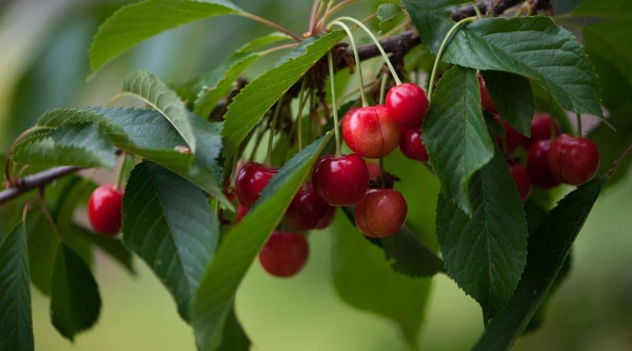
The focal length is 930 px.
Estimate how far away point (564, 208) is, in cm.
37.8
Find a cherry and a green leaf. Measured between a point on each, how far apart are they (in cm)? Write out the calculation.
Cherry: at (341, 179), depth ≈ 34.5 cm
Green leaf: at (486, 237), depth ≈ 34.6 cm
Gap in the image plane ≈ 5.8 cm
Depth gap = 34.6 − 34.5 = 0.1 cm
Distance = √(gap in the image plane² + depth gap²) = √(5.8² + 0.1²) = 5.8 cm
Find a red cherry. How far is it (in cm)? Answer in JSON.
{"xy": [371, 131], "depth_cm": 34.1}
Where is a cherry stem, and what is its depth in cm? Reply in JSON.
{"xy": [333, 103], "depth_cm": 35.9}
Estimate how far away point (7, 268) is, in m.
0.400
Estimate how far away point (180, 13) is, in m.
0.423
